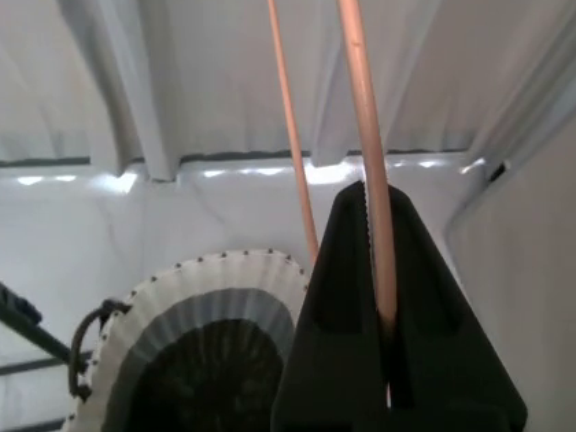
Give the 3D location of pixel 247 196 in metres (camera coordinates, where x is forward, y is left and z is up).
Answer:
(1.397, 0.122, 0.060)

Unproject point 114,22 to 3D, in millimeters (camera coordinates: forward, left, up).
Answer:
(899, 340, 382)

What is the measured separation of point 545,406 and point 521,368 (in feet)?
0.34

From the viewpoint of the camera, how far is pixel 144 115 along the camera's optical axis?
3.710 feet

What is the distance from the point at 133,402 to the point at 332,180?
852 millimetres

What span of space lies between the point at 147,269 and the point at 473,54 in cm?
107.5

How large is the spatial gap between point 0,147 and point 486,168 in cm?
153.4

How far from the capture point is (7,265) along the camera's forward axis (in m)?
1.23

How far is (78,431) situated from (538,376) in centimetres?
101.0

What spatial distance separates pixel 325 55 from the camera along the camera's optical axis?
1.11m

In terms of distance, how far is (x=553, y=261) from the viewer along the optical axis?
3.290 ft

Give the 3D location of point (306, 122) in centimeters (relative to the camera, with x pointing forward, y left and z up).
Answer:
(133.2, -5.8, 28.1)

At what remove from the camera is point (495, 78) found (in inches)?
50.09

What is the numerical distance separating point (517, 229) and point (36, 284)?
1257 millimetres

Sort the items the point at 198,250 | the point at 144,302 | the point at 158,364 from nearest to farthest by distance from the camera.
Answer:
the point at 144,302 → the point at 158,364 → the point at 198,250

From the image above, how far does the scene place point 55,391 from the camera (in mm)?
1083

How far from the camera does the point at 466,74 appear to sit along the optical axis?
1242mm

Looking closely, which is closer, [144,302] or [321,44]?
[144,302]

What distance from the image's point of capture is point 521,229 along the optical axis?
1.10m

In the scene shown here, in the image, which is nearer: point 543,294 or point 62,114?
point 543,294

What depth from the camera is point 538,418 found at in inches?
41.73

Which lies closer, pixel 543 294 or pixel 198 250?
pixel 543 294

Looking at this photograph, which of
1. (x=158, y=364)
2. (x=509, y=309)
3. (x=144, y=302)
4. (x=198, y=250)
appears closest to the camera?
(x=144, y=302)
